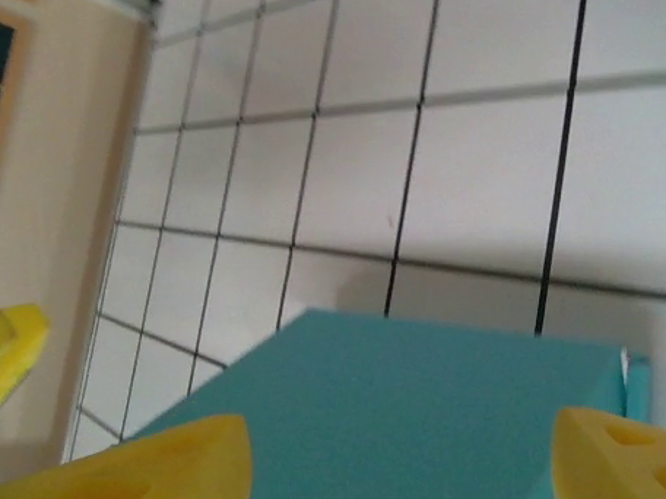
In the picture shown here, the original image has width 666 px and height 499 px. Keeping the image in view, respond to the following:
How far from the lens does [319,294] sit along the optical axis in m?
0.397

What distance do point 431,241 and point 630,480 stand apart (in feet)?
0.894

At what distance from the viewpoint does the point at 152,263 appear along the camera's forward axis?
57.4 centimetres

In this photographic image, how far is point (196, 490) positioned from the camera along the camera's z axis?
0.074 m

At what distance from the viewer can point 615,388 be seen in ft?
0.711

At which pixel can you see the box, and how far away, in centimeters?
[415, 385], 24.4 centimeters

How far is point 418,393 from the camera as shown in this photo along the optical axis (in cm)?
23.7

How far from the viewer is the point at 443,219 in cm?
33.0

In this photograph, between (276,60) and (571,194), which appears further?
(276,60)

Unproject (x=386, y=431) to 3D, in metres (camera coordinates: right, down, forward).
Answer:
(0.021, 0.069, 0.220)

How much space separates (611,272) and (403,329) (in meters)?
0.105

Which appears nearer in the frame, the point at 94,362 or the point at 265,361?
the point at 265,361

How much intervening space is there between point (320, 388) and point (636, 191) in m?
0.170

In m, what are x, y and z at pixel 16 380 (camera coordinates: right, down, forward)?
(-0.149, 0.061, 0.287)

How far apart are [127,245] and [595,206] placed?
0.489 m

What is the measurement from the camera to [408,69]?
36.7 cm

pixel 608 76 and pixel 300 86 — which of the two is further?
pixel 300 86

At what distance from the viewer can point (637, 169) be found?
0.253 m
